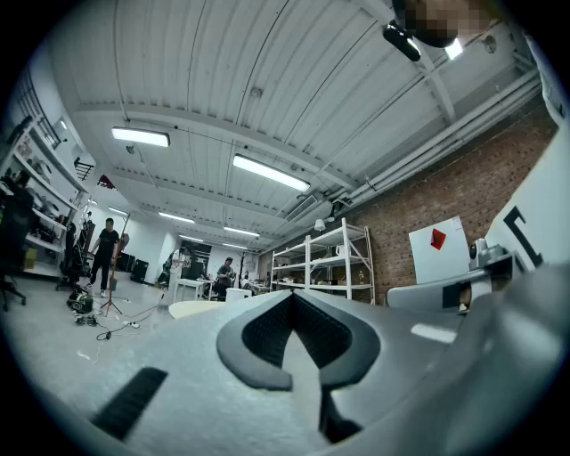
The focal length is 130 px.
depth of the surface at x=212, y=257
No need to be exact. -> 542 cm.
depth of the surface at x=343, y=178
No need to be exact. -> 225 cm.
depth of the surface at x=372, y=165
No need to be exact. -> 206 cm.
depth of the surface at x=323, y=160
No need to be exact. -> 211 cm.
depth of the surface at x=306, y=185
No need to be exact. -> 212 cm.
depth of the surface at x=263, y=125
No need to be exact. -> 159 cm.
